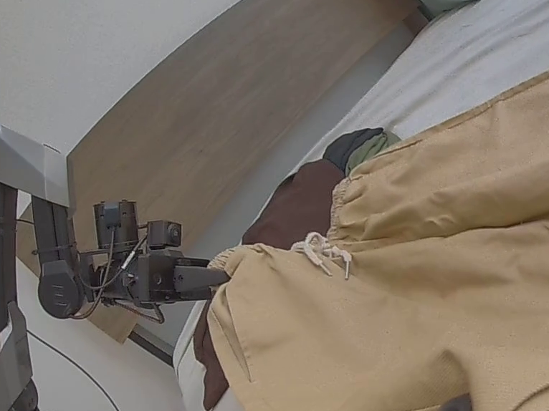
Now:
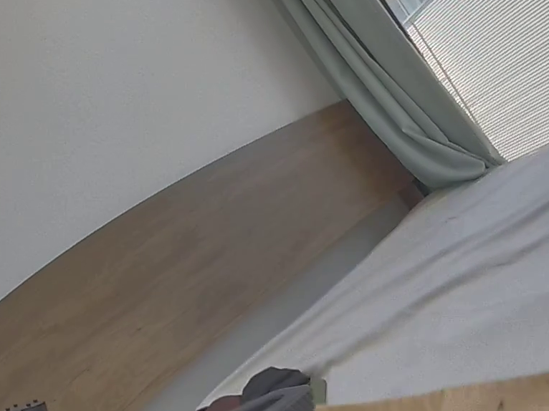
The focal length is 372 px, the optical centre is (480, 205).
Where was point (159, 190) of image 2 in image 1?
[196, 32]
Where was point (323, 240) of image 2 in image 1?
[347, 60]
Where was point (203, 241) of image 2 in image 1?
[245, 69]
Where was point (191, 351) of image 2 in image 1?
[249, 162]
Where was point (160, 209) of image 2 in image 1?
[201, 47]
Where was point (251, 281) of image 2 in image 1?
[291, 99]
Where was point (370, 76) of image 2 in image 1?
out of view
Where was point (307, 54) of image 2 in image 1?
out of view
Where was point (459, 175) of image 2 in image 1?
out of view
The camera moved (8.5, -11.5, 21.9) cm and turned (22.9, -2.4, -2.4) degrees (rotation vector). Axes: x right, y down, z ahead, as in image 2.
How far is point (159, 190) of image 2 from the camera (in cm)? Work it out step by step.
Match in image 1: (196, 32)
Lens distortion: too large to triangulate
Depth by eye ≈ 79.7 cm
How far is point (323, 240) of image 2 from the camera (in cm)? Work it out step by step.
Match in image 1: (347, 60)
Lens distortion: too large to triangulate
Depth by eye ≈ 106.7 cm
